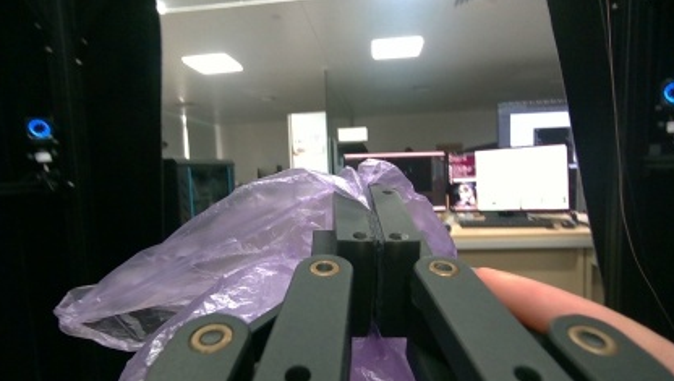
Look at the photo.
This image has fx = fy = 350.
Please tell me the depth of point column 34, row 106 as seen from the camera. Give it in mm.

1260

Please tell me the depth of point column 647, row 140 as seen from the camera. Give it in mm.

1122

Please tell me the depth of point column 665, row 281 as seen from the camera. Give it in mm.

1127

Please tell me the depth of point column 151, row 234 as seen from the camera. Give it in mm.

1409

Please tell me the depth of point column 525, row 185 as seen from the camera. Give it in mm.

1889

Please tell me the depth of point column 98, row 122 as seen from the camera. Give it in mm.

1366

